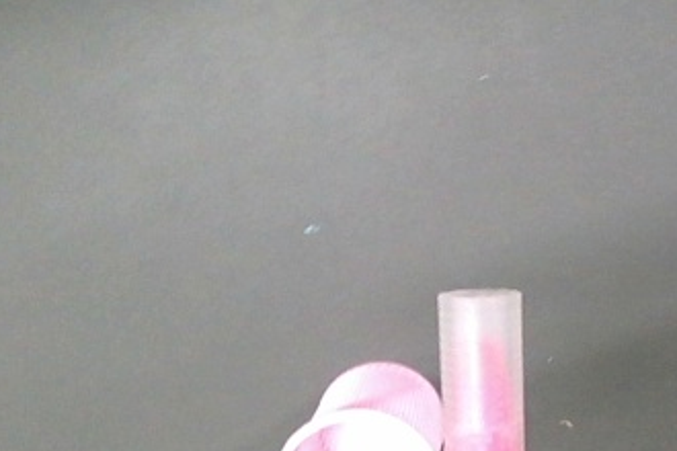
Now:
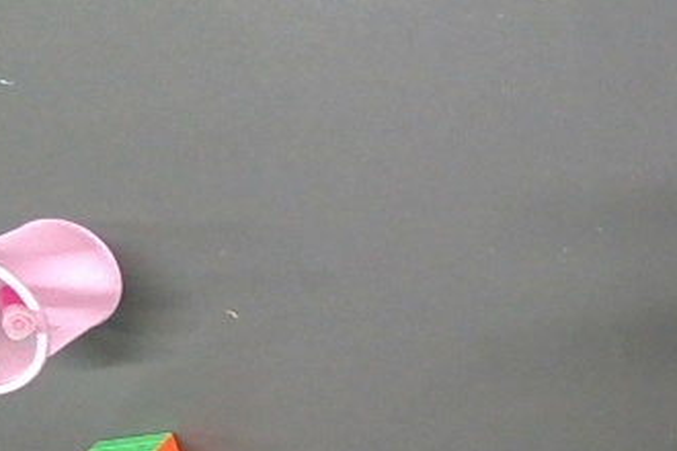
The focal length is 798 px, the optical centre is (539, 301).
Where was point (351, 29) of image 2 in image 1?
[666, 96]
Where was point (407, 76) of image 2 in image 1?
out of view
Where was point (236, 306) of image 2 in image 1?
[571, 413]
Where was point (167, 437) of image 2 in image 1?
out of view
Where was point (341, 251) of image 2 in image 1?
out of view
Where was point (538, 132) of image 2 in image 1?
out of view
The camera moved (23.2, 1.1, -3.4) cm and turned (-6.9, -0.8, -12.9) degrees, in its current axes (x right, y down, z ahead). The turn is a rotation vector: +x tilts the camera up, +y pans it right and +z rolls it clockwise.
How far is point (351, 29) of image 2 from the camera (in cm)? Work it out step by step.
Match in image 1: (666, 96)
Lens distortion: small
Without the rotation = (666, 96) rotated by (6.9, 0.8, 12.9) degrees = (738, 27)
Disparity in x = 738 - 351 = 387 px
Pixels from centre = 738 - 539 = 199 px
Depth = (focal length * move right - pixels from centre * move ahead) / disparity = (798 * 23.2 - 199 * (-3.4)) / 387 = (18513.6 - (-676.6)) / 387 = 19190.2 / 387 = 49.6 cm
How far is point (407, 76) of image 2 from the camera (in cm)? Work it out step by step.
Match in image 1: out of view, so can't triangulate
Depth by eye ≈ 50.5 cm
